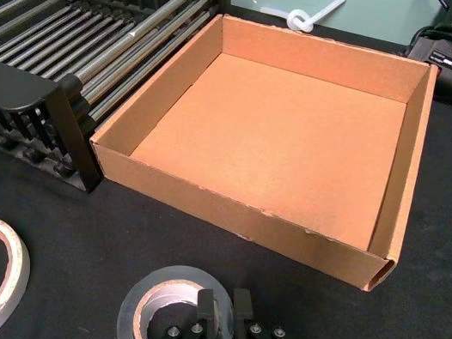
object width the brown box seen at <279, 135> (centimeters) = 20.2
distance from camera to the brown box seen at <279, 135> (centimeters) = 28.5
the silver tape seen at <172, 285> camera distance (centimeters) = 19.0
